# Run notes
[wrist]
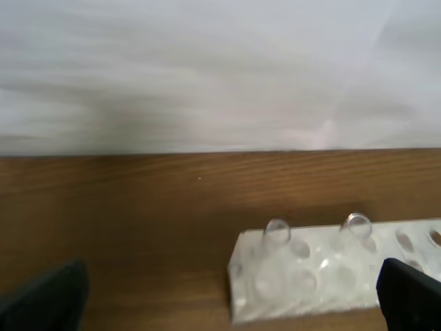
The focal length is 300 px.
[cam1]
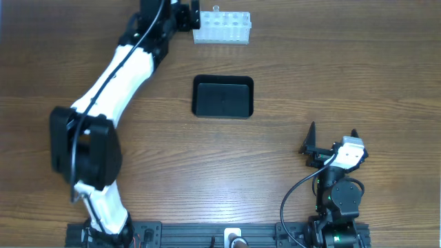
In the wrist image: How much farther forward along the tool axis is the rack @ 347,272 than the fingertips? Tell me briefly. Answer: About 3.7 inches, forward only.
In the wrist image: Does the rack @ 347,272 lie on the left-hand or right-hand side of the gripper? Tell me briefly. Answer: Looks like right.
